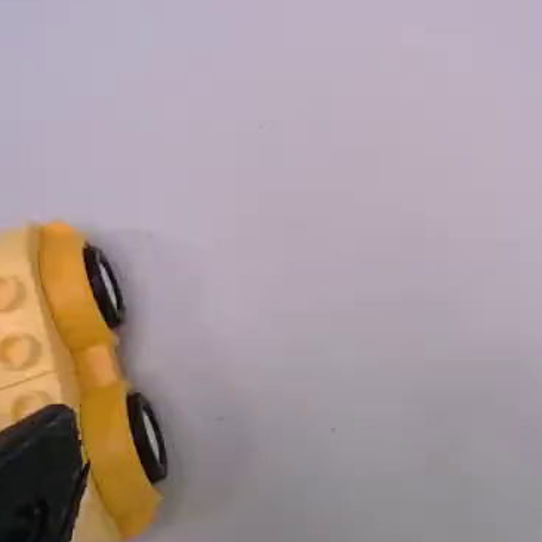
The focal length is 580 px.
If I put my fingers on the left side of the yellow lego car, from the camera's view, are they between the yellow lego car and the black wheel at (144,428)?
no

Would a line sliding down from the top of the photo reach the black wheel before the yellow lego car?
no

Which direction, right or left, do you sweep the black wheel to get it closer to the gripper, as the camera sees it?
right

If the gripper slid straight sideways into the yellow lego car, which side of the yellow lego car, as the camera sees it, would take the hit, left or right?
right

